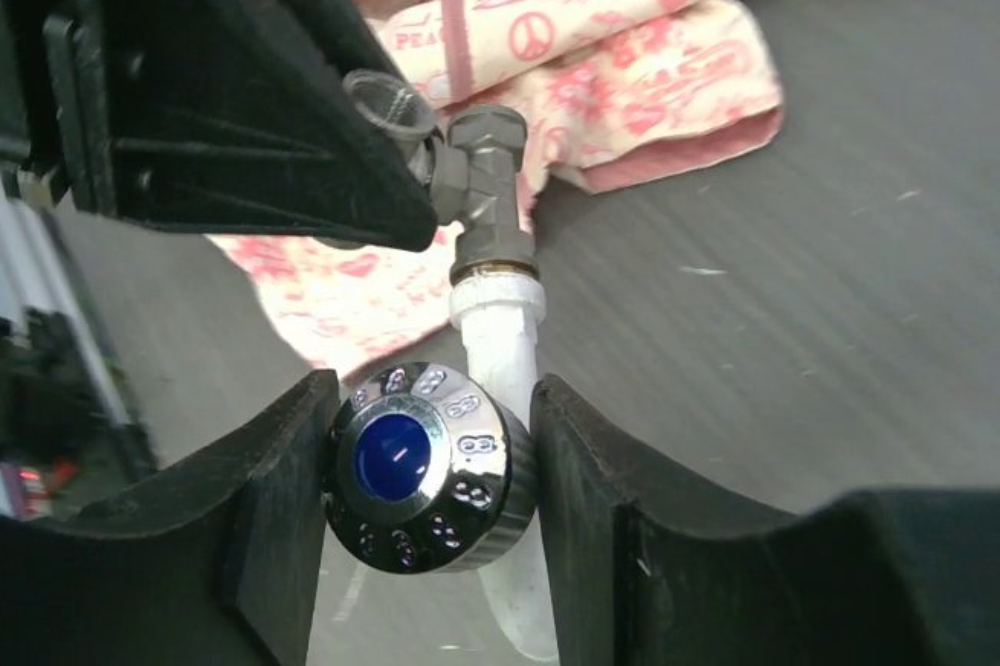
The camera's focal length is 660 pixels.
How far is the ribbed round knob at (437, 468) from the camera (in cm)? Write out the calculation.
Real size ≈ 3.8 cm
Opposite edges: (327, 468), (535, 468)
Size in pixels = 535 - 327 = 208 px
Distance from the camera = focal length × real size / size in pixels = 660 × 3.8 / 208 = 12.1 cm
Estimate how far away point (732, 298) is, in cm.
39.6
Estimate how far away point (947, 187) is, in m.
0.379
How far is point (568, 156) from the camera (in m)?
0.422
